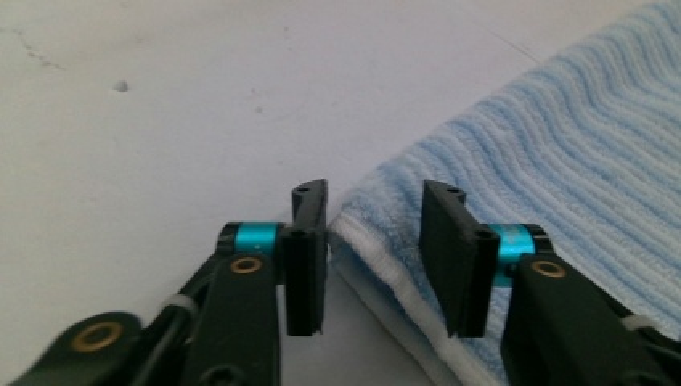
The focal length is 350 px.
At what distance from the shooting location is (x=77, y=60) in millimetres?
153

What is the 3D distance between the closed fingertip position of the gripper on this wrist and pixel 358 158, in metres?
0.034

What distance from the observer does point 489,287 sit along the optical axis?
0.235ft

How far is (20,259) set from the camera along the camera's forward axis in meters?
0.103

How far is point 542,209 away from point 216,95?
13.5cm

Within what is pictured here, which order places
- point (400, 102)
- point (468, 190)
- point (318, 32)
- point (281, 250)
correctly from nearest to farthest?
point (281, 250) → point (468, 190) → point (400, 102) → point (318, 32)

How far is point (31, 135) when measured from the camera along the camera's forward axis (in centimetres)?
12.8

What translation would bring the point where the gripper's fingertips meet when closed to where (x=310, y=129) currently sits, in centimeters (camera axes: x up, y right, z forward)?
(3.4, -2.2, 3.2)

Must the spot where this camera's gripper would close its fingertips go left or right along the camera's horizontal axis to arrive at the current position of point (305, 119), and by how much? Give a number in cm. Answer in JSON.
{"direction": "left", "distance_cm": 2.4}

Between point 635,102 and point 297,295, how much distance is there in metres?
0.193

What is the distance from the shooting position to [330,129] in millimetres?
147

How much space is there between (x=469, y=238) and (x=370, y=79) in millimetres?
118

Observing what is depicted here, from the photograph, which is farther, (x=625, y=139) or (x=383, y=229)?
(x=625, y=139)

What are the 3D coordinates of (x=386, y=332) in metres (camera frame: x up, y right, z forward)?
(-0.041, 0.013, 0.103)

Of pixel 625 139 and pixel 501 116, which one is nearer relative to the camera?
pixel 501 116

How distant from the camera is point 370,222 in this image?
0.091 meters

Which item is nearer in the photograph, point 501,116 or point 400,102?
point 501,116

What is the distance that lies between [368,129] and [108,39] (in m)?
0.130

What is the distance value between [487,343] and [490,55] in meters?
0.163

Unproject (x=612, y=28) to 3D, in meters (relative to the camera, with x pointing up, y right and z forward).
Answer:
(0.086, 0.141, 0.179)

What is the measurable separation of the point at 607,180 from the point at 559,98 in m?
0.040

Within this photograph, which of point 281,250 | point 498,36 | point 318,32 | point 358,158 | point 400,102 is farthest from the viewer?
point 498,36

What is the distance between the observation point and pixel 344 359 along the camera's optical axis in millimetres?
97

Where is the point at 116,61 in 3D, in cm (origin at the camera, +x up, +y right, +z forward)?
(5.9, -10.1, 15.5)

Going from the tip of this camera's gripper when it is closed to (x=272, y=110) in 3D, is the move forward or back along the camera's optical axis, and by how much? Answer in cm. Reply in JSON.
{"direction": "forward", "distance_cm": 3.5}

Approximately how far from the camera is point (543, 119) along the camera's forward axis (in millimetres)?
141

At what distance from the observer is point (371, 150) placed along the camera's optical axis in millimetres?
143
